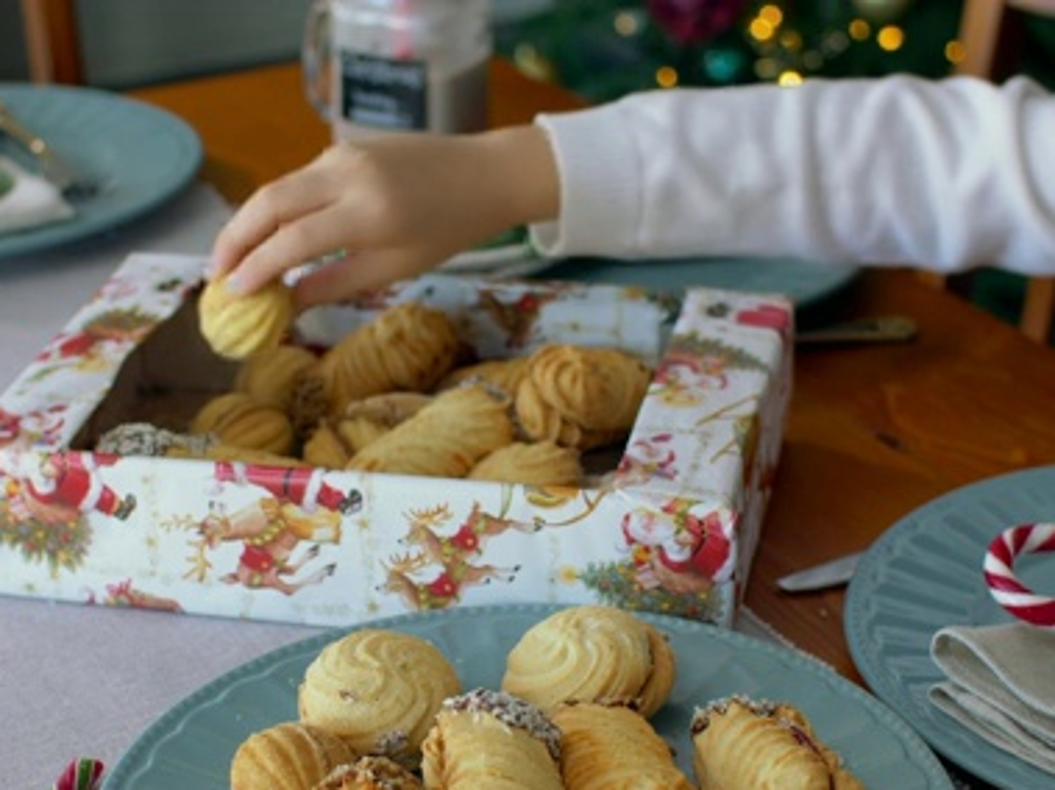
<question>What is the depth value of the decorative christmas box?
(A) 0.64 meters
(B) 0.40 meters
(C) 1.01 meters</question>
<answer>C</answer>
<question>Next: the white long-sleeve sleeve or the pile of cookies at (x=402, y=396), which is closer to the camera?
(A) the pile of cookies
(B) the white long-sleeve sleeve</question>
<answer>A</answer>
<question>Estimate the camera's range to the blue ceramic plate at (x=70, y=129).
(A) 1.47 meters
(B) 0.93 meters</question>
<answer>A</answer>
